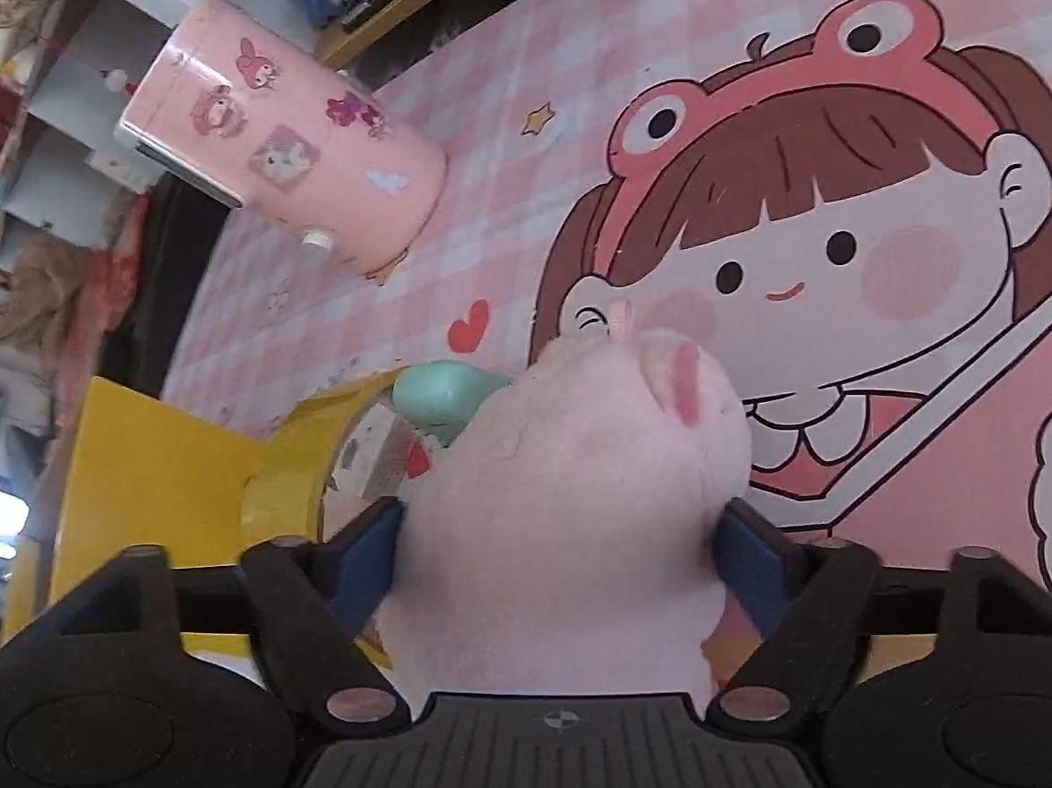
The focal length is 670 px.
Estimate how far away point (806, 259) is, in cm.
18.2
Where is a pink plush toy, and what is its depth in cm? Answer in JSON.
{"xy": [553, 550], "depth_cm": 11.2}
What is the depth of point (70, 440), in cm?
28.0
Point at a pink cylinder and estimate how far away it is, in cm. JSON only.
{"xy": [234, 109], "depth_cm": 25.6}
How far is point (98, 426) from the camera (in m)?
0.25
